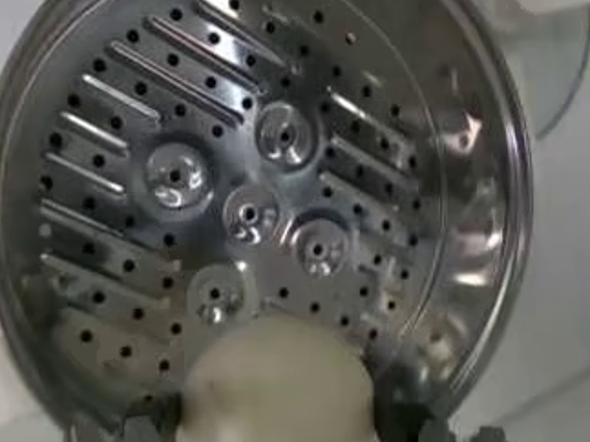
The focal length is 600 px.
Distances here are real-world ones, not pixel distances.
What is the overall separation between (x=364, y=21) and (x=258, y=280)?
0.534 feet

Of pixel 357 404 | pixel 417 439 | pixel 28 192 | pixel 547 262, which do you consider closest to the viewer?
pixel 417 439

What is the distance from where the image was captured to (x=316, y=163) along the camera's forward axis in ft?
1.215

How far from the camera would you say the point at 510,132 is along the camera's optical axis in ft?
1.153

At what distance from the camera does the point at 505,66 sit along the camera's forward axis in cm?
33.8

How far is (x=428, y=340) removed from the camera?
385 mm

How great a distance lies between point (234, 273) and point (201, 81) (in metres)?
0.111

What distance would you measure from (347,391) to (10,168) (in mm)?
174

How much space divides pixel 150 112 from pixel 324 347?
170 mm

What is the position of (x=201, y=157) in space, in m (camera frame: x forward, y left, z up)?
(0.341, 0.054, 0.035)

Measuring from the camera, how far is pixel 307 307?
0.370 meters

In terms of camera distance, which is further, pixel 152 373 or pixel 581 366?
pixel 581 366

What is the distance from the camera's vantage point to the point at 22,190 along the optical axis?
289mm

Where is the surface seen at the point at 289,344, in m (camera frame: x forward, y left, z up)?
(0.231, 0.003, -0.048)

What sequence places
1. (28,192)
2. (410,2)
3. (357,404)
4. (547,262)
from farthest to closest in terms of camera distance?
(547,262) > (410,2) > (28,192) > (357,404)

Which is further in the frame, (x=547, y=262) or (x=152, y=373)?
(x=547, y=262)

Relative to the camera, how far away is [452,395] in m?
0.348

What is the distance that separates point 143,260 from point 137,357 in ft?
0.183

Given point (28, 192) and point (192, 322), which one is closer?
point (28, 192)

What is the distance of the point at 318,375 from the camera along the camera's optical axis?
227 mm

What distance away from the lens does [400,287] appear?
1.306ft

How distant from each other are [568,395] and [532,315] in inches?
4.22

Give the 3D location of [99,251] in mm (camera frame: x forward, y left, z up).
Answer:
(320, 107, -17)
